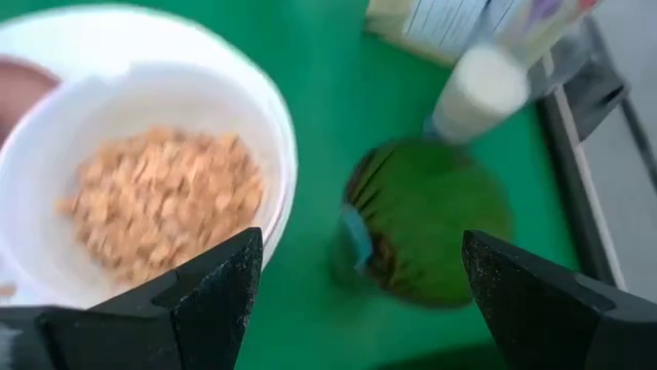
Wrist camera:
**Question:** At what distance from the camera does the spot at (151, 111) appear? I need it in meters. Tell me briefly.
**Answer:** 0.283 meters from the camera.

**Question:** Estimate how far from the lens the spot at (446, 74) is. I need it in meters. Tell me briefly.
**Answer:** Looks like 0.445 meters.

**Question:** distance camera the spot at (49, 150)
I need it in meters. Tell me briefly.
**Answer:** That's 0.237 meters.

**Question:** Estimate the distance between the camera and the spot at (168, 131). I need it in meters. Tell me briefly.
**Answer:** I'd say 0.291 meters.

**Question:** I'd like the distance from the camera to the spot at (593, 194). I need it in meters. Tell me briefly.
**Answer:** Roughly 0.370 meters from the viewpoint.

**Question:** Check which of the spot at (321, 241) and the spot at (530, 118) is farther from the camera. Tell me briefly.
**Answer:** The spot at (530, 118) is the farther one.

